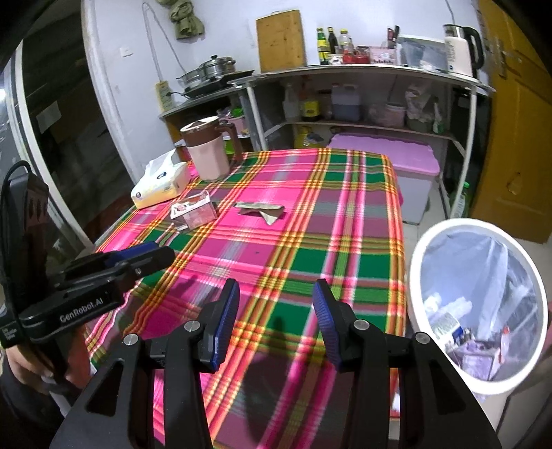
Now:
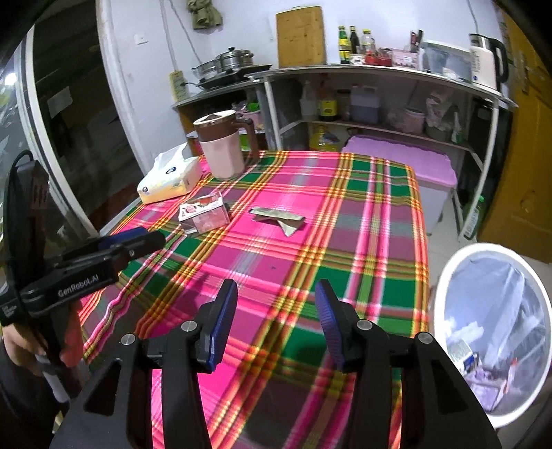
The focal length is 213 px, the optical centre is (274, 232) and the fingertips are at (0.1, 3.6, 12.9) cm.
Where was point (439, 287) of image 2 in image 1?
[414, 258]
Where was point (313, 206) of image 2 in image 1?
[293, 197]
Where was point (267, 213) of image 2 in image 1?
[250, 206]
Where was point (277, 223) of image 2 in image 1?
[260, 215]
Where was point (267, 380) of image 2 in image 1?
[255, 351]
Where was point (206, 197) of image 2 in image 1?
[195, 196]
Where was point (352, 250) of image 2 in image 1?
[329, 232]
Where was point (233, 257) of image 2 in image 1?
[220, 246]
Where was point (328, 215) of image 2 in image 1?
[306, 204]
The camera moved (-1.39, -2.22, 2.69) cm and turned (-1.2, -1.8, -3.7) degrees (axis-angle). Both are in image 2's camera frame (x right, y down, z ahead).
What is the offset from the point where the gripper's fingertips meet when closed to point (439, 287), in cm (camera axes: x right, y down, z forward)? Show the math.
In image 1: (414, 258)
Lens distortion: too large to triangulate
Depth ≈ 16.9 cm
Right of the camera ≈ 17.5 cm
Down from the camera ≈ 5.8 cm
From the fingertips = (right, down, depth) - fingertips = (17.5, 5.8, 16.9) - (0.1, 3.6, 12.9) = (17.4, 2.2, 4.0) cm
Between the fingers? no
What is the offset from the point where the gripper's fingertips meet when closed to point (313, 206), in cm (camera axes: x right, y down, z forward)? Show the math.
In image 1: (293, 197)
Lens distortion: small
With the camera's turn undone = (293, 197) rotated by (1.2, 1.8, 3.7) degrees = (302, 194)
Parallax in y = 194 - 206 = -12 px
Pixels from centre = 194 - 232 = -38 px
Depth = (focal length × move down - pixels from centre × move ahead) / parallax = (213 × (-2.22) - (-38) × 2.69) / (-12) = (-472.86 - (-102.22)) / (-12) = -370.64 / (-12) = 30.9 cm
Right of the camera = (x - centre x) × depth / focal length = (313 - 274) × 30.9 / 213 = 5.7 cm
Down from the camera = (y - centre y) × depth / focal length = (206 - 232) × 30.9 / 213 = -3.8 cm
From the fingertips = (right, down, depth) - fingertips = (5.7, -3.8, 30.9) - (0.1, 3.6, 12.9) = (5.6, -7.4, 18.0) cm
Between the fingers? no
